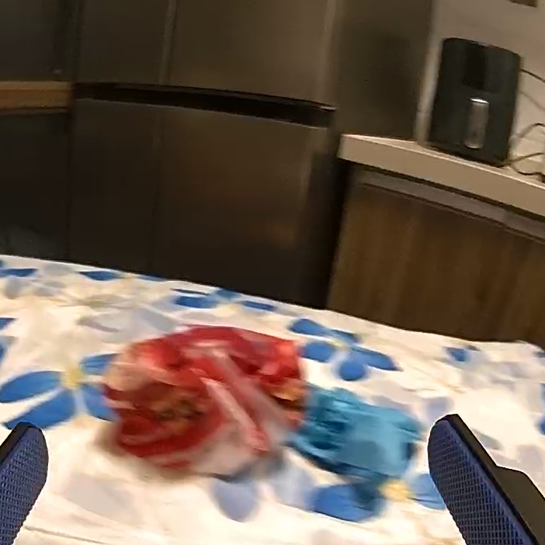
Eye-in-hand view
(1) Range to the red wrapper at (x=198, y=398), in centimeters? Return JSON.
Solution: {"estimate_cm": 22.6}
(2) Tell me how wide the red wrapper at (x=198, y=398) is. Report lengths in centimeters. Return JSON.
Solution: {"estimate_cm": 10.1}
